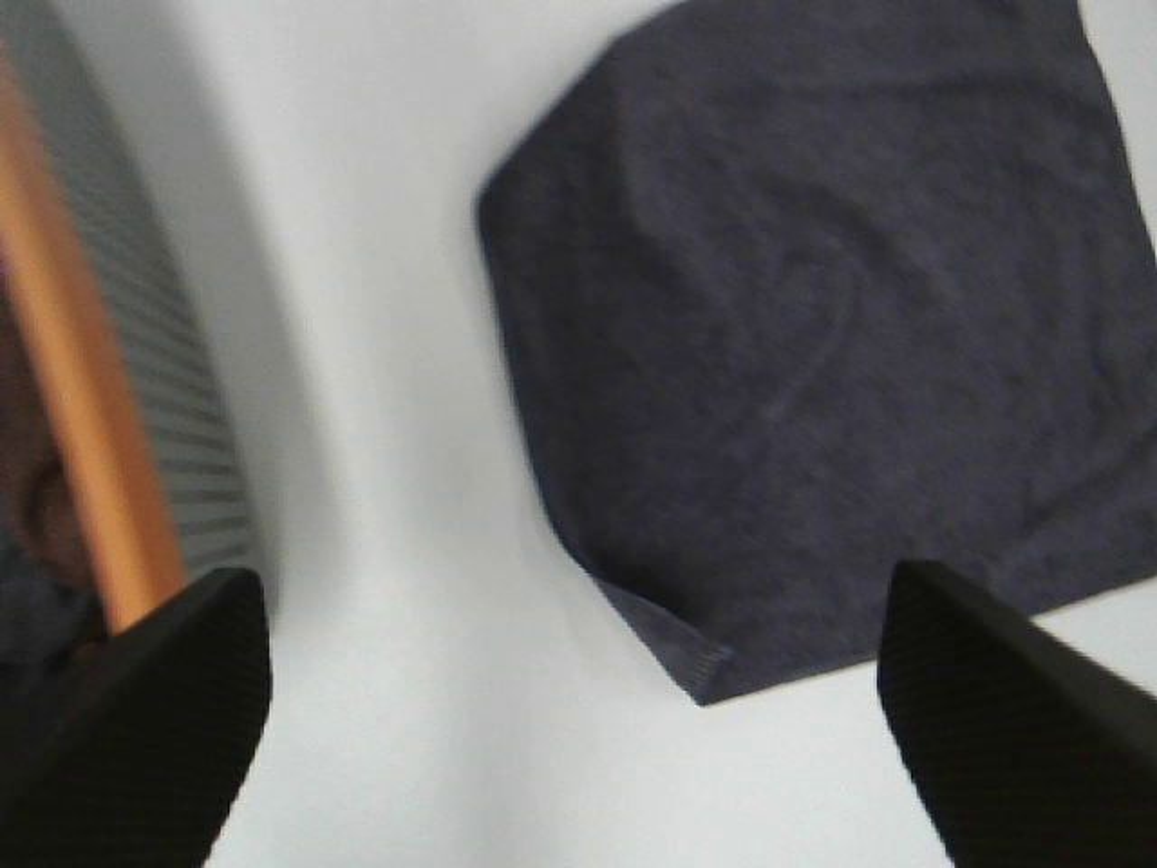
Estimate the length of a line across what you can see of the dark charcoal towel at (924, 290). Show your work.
True span ~ 33.1 cm
Edge pixels: (519, 401), (1144, 231)
Span in pixels = sqrt((1144 - 519)**2 + (401 - 231)**2) = 648 px
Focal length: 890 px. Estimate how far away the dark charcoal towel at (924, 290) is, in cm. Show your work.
Depth = focal length * true span / span in pixels = 890 * 33.1 / 648 = 45.5 cm
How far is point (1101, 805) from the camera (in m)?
0.08
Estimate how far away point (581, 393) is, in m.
0.42
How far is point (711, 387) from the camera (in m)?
0.43
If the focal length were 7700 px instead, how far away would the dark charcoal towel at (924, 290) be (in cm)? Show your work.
Depth = focal length * true span / span in pixels = 7700 * 33.1 / 648 = 393.3 cm
